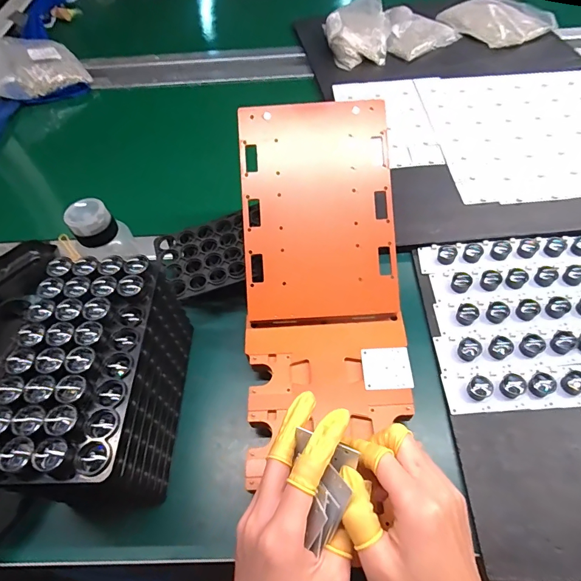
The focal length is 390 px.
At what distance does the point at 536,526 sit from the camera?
1.036 feet

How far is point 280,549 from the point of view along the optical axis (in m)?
0.212

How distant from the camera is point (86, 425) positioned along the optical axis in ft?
0.919

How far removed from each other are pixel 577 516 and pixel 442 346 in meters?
0.188

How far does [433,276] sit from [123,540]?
0.434 m

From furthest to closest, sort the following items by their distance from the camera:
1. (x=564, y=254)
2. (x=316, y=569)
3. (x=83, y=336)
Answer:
(x=564, y=254) → (x=83, y=336) → (x=316, y=569)

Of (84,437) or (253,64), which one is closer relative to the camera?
(84,437)

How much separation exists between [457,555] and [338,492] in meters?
0.077

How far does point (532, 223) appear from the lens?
0.504 m

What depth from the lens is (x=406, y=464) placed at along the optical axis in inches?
9.76

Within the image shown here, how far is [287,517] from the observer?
22.0 centimetres

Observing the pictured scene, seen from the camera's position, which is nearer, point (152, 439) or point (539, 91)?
point (152, 439)

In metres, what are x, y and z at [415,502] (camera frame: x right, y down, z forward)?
(0.074, 0.127, 0.220)

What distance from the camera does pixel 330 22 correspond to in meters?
0.793

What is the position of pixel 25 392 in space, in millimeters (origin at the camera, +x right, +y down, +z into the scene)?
(-195, 76, 285)

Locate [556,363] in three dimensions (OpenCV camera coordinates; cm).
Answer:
(28.3, 7.8, 40.0)

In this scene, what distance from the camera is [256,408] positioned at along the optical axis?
37.1 cm

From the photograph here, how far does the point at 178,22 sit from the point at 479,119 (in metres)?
0.990

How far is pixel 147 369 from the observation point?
338mm

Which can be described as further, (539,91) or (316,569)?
(539,91)

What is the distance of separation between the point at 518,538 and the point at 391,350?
0.629 feet

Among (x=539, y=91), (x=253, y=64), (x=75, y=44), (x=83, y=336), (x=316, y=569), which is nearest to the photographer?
(x=316, y=569)

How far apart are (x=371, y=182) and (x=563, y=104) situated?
45.8 cm
